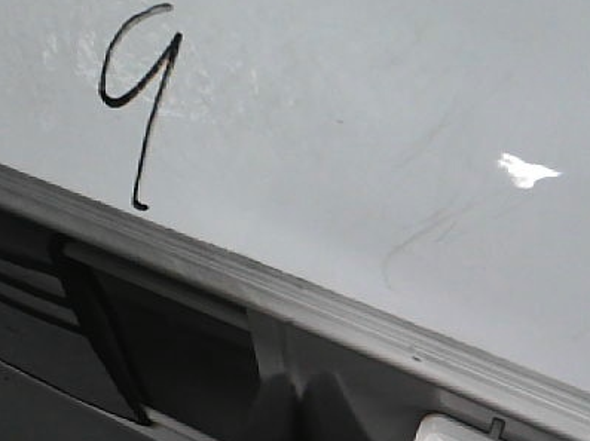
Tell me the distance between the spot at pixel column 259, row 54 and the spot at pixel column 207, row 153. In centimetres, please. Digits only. 4.9
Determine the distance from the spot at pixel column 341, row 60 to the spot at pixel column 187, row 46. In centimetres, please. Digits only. 6.9
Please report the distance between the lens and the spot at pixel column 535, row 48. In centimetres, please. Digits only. 25.7
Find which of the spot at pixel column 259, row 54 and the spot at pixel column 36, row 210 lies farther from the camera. spot at pixel column 36, row 210
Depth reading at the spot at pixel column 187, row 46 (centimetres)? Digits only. 31.2
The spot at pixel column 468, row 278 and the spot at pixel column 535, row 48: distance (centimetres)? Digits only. 8.7
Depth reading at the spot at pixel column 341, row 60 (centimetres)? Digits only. 28.6
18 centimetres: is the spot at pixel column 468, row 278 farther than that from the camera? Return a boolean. true
